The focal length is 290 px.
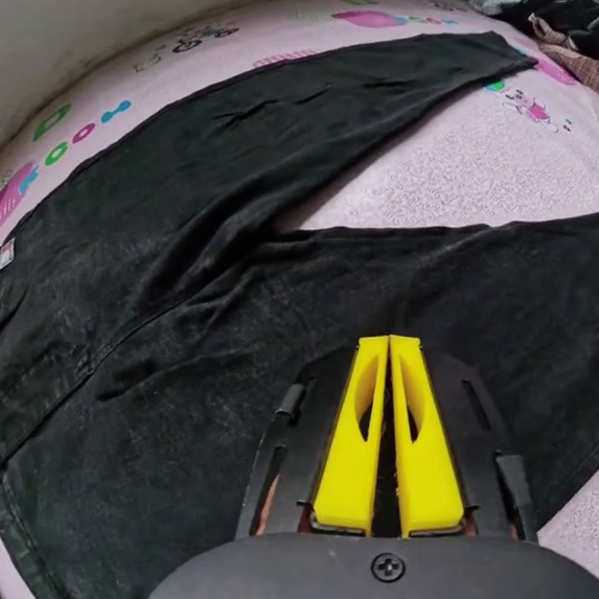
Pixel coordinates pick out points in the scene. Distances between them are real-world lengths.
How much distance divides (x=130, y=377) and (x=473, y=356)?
0.944 feet

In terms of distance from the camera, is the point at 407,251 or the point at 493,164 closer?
the point at 407,251

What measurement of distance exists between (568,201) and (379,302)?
323mm

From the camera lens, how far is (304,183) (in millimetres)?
284

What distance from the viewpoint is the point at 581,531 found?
126mm

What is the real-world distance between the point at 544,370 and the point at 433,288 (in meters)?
0.13

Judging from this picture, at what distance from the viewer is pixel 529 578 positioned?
2.6 centimetres

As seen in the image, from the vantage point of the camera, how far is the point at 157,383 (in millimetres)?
225

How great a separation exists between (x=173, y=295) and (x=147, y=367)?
0.211ft

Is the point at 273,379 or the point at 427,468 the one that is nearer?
the point at 427,468

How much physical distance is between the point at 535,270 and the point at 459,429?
0.854ft

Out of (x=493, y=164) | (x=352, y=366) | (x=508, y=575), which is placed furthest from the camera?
(x=493, y=164)

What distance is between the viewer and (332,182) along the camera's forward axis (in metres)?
0.30

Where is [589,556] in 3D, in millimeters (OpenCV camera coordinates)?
(265, 248, 111)

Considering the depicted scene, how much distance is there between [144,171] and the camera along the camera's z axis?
1.107 ft

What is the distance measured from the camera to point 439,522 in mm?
48

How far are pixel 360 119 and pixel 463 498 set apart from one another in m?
0.39

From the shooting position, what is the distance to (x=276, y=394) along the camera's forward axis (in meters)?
0.21

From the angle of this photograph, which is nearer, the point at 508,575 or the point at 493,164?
the point at 508,575

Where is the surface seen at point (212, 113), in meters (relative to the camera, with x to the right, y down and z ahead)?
(-0.131, -0.254, 0.369)

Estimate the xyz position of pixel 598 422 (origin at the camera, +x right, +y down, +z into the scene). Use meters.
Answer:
(0.273, 0.108, 0.160)

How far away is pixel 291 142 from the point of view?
1.056ft

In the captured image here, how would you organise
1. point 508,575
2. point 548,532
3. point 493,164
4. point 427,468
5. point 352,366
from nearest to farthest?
point 508,575
point 427,468
point 352,366
point 548,532
point 493,164
